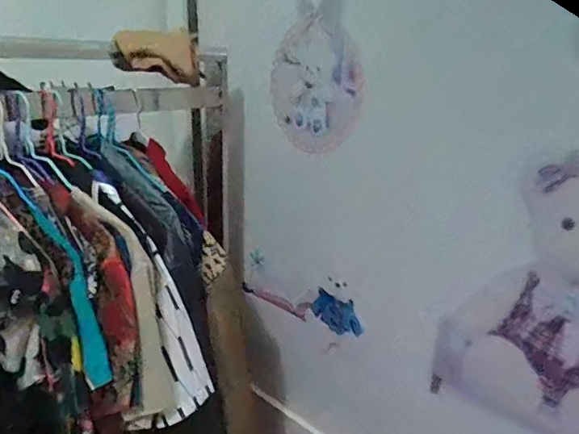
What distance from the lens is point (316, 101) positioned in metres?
1.067

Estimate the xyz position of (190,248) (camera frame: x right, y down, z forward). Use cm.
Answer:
(-16.3, 5.2, 77.6)

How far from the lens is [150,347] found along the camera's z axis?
66.9 centimetres

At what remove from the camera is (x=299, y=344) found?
119.0cm

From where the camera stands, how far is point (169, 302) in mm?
706

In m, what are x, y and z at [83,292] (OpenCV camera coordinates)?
(-0.282, 0.103, 0.641)

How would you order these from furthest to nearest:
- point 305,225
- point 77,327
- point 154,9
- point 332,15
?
point 154,9 → point 305,225 → point 332,15 → point 77,327

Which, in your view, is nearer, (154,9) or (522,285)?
(522,285)

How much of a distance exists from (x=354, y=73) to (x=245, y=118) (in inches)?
13.39

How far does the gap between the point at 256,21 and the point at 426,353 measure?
875mm

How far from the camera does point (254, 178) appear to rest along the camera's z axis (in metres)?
1.224

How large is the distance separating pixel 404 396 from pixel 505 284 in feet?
1.188

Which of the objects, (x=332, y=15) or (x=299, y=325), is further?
(x=299, y=325)

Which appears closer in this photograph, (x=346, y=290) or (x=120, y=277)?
(x=120, y=277)

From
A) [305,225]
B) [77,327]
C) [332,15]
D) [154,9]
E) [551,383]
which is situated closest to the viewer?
[77,327]

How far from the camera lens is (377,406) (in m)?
1.041

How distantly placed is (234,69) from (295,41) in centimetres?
22.5

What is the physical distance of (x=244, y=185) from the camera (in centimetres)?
125.2

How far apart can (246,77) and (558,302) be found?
0.852 meters

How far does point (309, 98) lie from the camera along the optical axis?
108.0 cm

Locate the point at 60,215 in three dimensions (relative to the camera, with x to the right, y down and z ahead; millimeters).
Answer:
(-333, -2, 682)

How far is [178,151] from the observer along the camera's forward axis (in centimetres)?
132.8

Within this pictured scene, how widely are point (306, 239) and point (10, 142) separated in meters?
0.652
